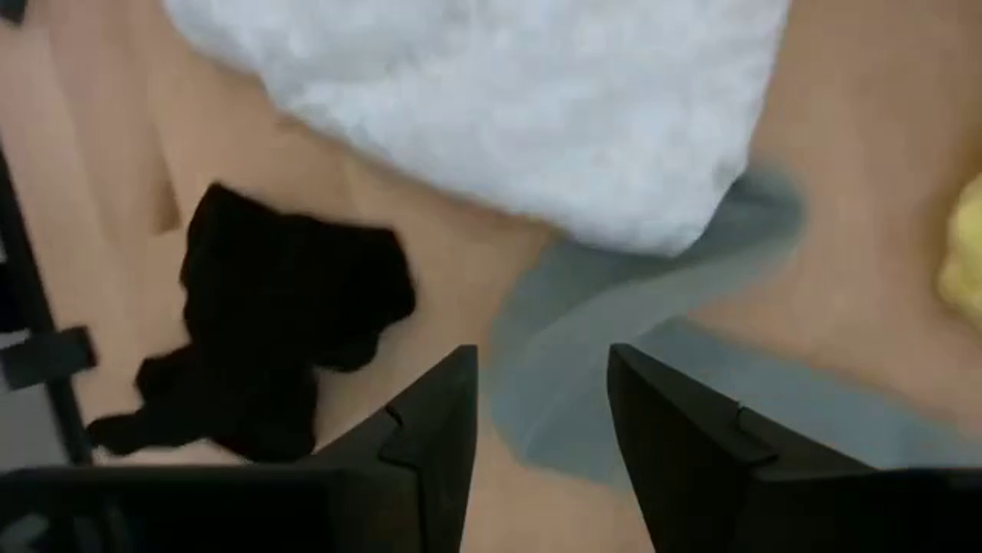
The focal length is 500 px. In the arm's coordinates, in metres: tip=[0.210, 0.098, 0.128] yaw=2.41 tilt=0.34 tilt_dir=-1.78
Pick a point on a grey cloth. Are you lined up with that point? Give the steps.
Grey cloth: pixel (616, 332)
Spot straight below the gripper: (562, 303)
Gap right in the picture ~ 0.023 m
Gap up in the picture ~ -0.011 m
Picture right, in the arm's axes = (cos(yaw), sin(yaw)) = (cos(2.41), sin(2.41)) = (-0.744, 0.668)
Picture up, in the arm's axes = (-sin(yaw), cos(yaw)) = (-0.668, -0.744)
Move = gap right * picture right + gap up * picture up = 0.023 * (-0.744, 0.668) + (-0.011) * (-0.668, -0.744) = (-0.010, 0.024) m
Goal = tip + move = (0.210, 0.098) + (-0.010, 0.024) = (0.200, 0.122) m
Distance to move = sqrt((-0.010)**2 + 0.024**2) = 0.026 m
Lined up (within 0.02 m)? 0.026 >= 0.02, so no
